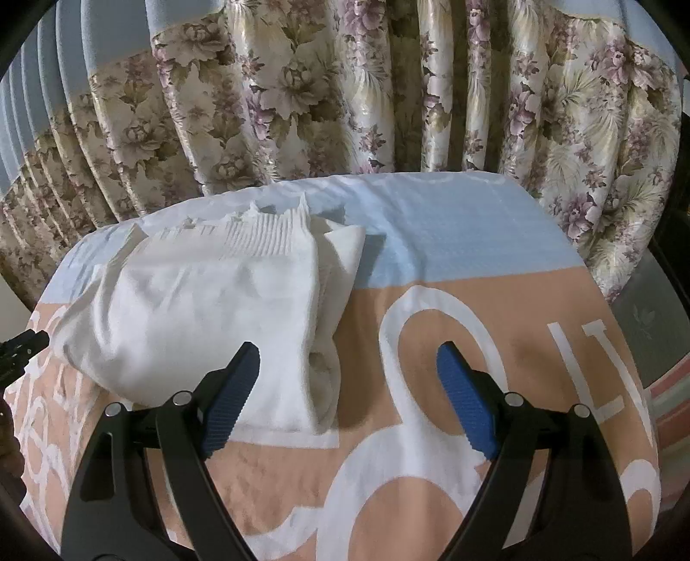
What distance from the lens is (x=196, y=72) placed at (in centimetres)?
40.2

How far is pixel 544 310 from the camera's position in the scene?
20.7 centimetres

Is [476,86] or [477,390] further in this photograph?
[476,86]

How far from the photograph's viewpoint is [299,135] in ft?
1.685

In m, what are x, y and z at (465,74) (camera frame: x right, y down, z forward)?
(0.243, -0.407, 0.381)

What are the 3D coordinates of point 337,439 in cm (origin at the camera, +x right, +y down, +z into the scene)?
(-0.5, 11.4, 16.0)

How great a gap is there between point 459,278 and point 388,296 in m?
0.076

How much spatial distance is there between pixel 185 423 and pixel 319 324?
0.154 metres

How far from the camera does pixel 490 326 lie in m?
0.206

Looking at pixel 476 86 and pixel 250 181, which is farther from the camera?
pixel 250 181

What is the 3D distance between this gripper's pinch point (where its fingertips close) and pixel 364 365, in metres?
0.078

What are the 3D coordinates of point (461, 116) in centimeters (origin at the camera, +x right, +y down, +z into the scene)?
(24.4, -33.6, 44.9)

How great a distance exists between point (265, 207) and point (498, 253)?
1.058ft

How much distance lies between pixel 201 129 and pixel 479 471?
0.755 meters

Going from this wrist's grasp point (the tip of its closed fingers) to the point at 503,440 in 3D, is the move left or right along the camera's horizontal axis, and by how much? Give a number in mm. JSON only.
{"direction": "right", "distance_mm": 43}

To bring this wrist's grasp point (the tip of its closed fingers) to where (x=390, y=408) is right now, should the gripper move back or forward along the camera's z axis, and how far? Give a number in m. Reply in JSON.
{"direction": "forward", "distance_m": 0.043}

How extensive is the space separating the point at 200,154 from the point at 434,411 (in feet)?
2.276

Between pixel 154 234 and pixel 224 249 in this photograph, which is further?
pixel 154 234

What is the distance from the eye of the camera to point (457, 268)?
258 millimetres

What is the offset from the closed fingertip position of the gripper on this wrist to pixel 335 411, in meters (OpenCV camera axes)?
(-0.008, 0.059, 0.041)

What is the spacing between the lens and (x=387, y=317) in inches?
8.94

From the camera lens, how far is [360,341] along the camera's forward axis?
214mm

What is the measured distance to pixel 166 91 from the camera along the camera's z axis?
1.298 feet

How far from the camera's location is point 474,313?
218 millimetres

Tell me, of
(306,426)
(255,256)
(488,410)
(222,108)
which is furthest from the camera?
(222,108)

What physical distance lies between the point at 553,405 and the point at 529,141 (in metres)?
0.516

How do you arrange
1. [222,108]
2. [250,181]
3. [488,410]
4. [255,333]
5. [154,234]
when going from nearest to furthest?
[488,410] → [255,333] → [154,234] → [222,108] → [250,181]
